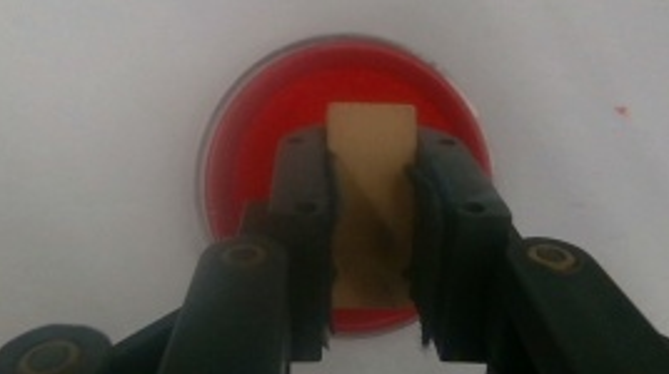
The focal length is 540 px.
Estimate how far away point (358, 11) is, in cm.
15.8
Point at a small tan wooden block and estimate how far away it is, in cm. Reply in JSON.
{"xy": [370, 128], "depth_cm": 9.4}
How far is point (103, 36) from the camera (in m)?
0.149
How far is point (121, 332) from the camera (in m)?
0.148
